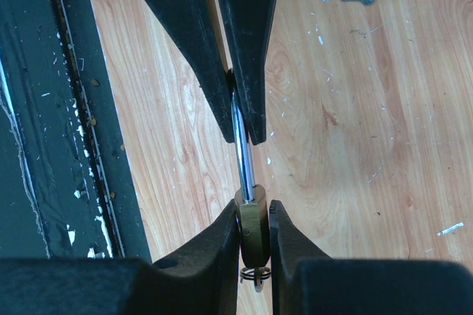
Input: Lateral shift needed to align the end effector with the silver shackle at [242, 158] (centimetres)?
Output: left: 0.5
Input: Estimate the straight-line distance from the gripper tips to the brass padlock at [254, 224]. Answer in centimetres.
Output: 3.5
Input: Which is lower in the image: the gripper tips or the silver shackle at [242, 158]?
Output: the gripper tips
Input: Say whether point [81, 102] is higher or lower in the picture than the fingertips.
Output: higher
